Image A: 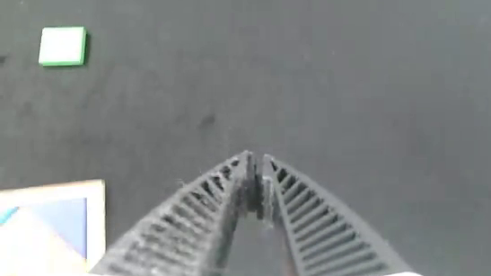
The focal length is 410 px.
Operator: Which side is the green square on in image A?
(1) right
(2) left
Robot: 2
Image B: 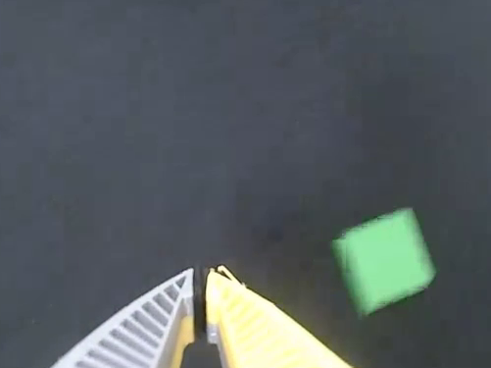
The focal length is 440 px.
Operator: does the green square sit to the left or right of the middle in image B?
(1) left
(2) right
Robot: 2
